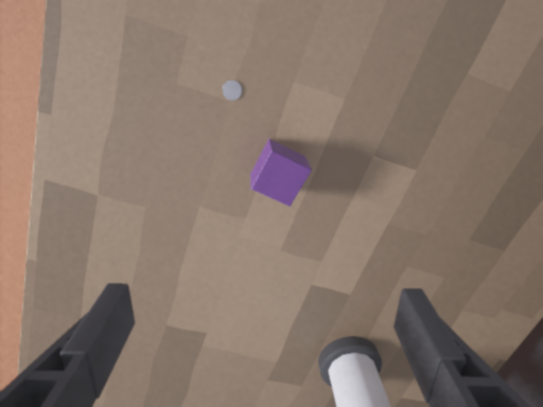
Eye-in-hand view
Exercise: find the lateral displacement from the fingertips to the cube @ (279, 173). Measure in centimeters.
right: 1.1 cm
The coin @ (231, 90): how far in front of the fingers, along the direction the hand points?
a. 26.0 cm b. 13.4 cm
a
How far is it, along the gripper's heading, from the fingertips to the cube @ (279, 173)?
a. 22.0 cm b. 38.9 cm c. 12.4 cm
a
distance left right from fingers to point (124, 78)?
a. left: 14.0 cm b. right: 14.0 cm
a
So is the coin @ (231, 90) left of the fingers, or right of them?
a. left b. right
a
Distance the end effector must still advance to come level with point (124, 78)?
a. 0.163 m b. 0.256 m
b
